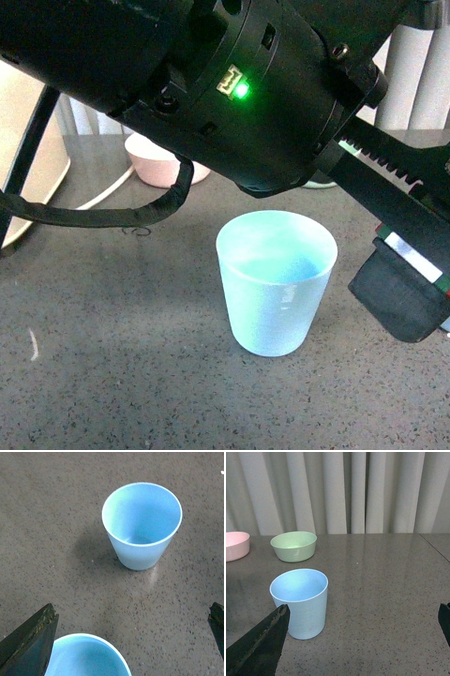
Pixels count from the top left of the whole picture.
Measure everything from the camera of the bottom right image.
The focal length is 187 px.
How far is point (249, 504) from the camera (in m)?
0.62
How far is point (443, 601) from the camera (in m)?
0.34
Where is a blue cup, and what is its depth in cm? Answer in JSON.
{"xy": [299, 601], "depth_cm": 21.7}
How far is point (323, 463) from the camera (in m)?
0.55
